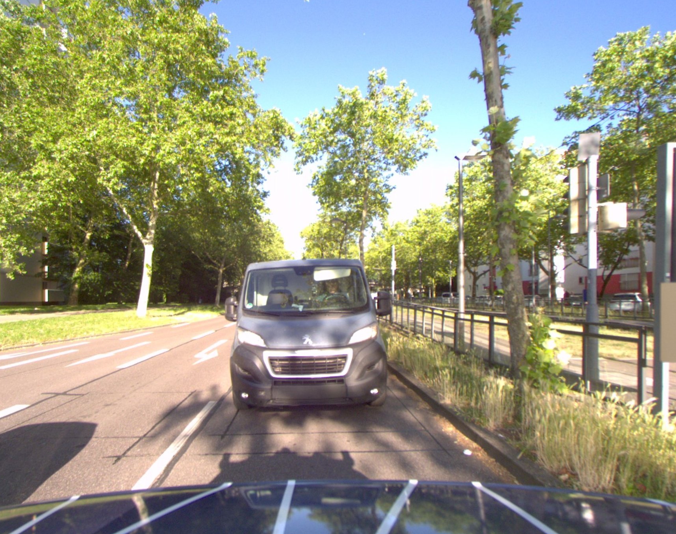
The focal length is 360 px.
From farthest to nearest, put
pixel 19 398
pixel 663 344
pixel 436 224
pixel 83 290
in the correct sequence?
pixel 436 224, pixel 83 290, pixel 19 398, pixel 663 344

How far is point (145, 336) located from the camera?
15325mm

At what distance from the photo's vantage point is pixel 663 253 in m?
3.70

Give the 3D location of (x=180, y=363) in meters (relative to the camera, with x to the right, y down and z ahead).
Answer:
(-4.28, 2.55, 8.90)

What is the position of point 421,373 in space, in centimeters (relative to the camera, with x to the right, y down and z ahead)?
(146, 198, 678)

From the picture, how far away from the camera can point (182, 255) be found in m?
50.8

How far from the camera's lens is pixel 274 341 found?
13.7 ft

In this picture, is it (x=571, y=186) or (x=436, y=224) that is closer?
(x=571, y=186)

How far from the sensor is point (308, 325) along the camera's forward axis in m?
4.63

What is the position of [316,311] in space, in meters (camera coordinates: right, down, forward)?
(-0.43, 0.73, 5.84)

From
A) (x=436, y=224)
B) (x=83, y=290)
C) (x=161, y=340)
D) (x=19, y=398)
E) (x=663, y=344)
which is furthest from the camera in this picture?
(x=436, y=224)

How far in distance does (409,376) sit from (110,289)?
37668 millimetres

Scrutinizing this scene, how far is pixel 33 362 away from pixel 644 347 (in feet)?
41.9

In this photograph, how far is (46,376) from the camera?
7256 millimetres

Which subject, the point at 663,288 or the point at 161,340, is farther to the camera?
the point at 161,340

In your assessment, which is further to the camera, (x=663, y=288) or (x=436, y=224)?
(x=436, y=224)

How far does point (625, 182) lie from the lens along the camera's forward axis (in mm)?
22830

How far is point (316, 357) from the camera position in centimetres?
413

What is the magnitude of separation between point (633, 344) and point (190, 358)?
9265mm

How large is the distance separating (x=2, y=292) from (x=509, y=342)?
43975 mm

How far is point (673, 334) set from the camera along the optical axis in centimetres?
362

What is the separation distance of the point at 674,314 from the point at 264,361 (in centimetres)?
388

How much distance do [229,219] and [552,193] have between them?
25525 mm
